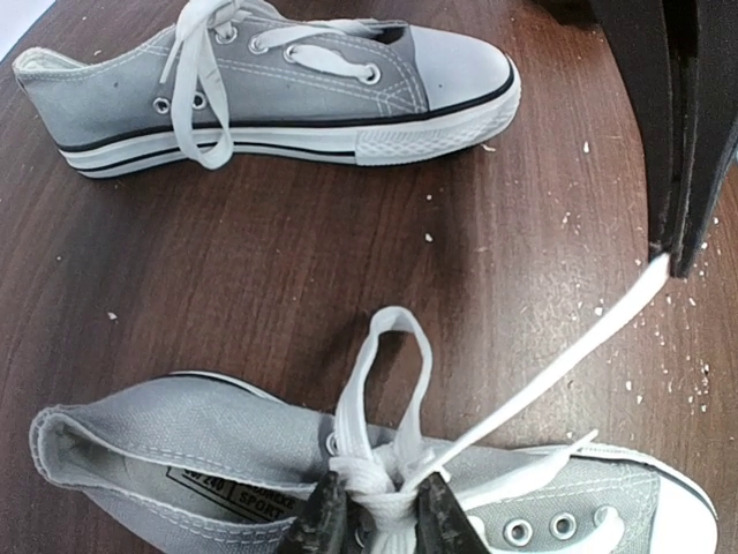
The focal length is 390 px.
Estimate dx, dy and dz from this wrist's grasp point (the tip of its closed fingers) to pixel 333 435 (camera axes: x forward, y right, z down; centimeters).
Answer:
(1.1, -1.4, -1.2)

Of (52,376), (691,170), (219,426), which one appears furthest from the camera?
(52,376)

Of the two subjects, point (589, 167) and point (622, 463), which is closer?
point (622, 463)

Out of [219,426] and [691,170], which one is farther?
[219,426]

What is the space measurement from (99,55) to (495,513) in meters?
0.37

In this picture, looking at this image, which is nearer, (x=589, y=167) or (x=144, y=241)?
(x=144, y=241)

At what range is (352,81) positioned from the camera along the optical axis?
144 mm

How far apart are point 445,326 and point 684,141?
116 mm

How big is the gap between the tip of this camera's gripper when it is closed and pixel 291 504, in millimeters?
26

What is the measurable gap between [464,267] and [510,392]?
2.32 inches

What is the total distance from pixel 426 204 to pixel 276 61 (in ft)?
0.31

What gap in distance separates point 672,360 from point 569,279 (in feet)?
0.26

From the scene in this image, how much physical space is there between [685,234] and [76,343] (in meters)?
0.23

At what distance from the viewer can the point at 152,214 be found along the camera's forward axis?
16.9cm

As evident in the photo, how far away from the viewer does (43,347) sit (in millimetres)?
142

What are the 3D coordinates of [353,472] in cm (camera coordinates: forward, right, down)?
(8.3, -0.6, 4.2)

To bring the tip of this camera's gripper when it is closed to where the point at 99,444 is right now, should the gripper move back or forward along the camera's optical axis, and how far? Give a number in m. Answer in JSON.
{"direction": "back", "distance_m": 0.018}

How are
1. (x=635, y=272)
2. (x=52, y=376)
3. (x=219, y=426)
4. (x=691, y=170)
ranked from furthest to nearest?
(x=635, y=272), (x=52, y=376), (x=219, y=426), (x=691, y=170)

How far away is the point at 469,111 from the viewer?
0.512ft

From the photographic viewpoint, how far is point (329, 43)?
0.14 meters

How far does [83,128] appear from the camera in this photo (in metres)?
0.14

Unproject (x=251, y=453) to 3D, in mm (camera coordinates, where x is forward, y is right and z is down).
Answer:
(95, -34, 44)

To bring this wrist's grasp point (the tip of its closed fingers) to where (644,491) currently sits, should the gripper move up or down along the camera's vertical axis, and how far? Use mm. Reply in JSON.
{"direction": "down", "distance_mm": 20}

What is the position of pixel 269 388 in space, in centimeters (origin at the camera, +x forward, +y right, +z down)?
(14.8, -4.4, 4.0)

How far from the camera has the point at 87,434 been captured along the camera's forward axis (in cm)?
7.2

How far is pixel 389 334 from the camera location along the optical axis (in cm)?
15.9

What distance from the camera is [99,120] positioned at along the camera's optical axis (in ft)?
0.45
